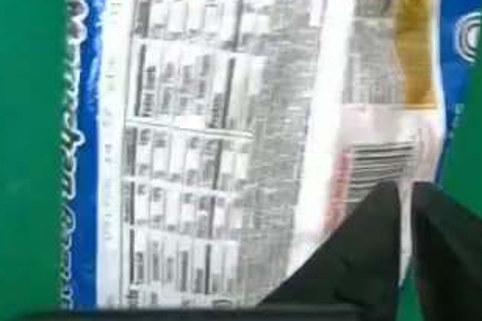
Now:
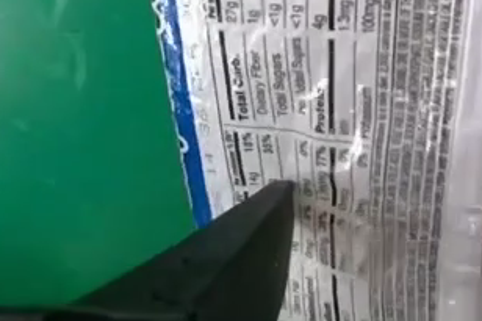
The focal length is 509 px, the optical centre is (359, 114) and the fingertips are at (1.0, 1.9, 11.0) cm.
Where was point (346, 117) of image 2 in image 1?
[236, 116]
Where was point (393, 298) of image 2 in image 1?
[257, 256]
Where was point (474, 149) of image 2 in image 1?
[327, 139]
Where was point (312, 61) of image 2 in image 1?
[215, 73]
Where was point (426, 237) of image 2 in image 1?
[287, 204]
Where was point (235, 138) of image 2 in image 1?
[134, 133]
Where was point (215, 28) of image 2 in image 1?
[138, 43]
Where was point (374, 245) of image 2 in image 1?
[247, 214]
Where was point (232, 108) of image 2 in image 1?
[138, 107]
